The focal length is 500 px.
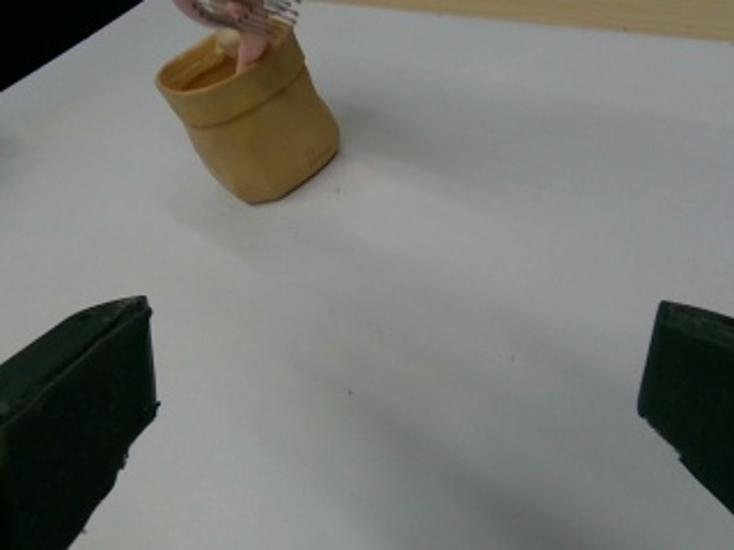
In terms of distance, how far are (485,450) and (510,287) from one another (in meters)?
0.073

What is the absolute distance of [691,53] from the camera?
293 mm

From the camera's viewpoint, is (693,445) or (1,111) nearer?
(693,445)

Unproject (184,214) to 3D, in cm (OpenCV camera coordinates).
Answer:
(-11.4, -3.8, 30.6)

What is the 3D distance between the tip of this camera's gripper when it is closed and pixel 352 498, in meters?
0.100

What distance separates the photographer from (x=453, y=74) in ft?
1.104

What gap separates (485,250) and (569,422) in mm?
87

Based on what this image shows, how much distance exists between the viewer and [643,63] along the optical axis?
29.8cm

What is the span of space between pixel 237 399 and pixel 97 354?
15.1 cm

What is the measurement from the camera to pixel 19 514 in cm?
5.6

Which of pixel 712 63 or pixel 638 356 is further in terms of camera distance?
pixel 712 63

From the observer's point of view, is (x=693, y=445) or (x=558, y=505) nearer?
(x=693, y=445)

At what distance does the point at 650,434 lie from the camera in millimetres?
171

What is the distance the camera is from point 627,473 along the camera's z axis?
16.5 centimetres

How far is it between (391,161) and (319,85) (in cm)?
11.5

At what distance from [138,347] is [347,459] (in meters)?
0.124

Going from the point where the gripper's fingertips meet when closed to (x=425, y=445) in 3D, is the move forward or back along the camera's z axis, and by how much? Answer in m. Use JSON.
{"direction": "forward", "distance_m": 0.072}

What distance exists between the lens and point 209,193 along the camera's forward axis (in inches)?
12.35

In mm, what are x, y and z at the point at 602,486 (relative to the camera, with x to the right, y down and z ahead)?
(76, 69, 164)

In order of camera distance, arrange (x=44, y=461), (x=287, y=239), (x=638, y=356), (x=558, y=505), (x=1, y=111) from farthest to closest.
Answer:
(x=1, y=111) → (x=287, y=239) → (x=638, y=356) → (x=558, y=505) → (x=44, y=461)

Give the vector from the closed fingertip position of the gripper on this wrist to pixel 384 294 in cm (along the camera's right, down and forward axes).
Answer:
(0.4, 0.3, 12.0)

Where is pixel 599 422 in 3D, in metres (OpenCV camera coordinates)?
(0.081, 0.051, 0.176)

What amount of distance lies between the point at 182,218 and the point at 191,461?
15.8 centimetres

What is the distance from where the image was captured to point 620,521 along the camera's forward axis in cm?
15.7

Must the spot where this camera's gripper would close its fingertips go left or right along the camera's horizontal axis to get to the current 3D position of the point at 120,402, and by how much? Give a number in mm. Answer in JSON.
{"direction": "left", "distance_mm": 43}

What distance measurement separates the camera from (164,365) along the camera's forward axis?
23.5cm

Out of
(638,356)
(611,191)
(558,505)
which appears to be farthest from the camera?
(611,191)
